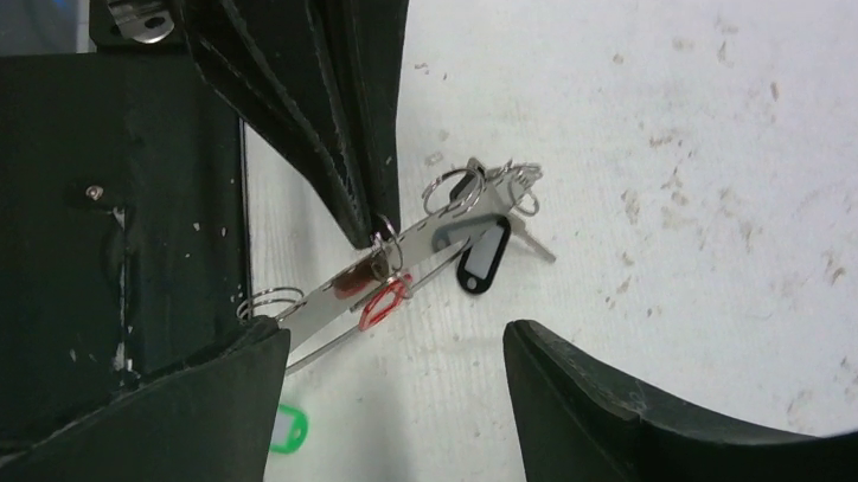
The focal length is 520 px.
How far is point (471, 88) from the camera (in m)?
0.319
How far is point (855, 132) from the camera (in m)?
0.341
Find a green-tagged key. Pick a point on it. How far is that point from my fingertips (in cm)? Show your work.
Where the fingertips would meet: pixel (393, 329), depth: about 14.9 cm
Green-tagged key: pixel (290, 428), depth: about 26.3 cm
Ahead = object depth - fingertip depth = 26.3 - 14.9 = 11.4 cm
Right of the fingertips: about -5.5 cm
Down from the fingertips: about 6.4 cm
Total distance = sqrt(ahead^2 + right^2 + down^2) = sqrt(11.4^2 + (-5.5)^2 + 6.4^2) = 14.2 cm
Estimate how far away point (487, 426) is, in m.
0.273
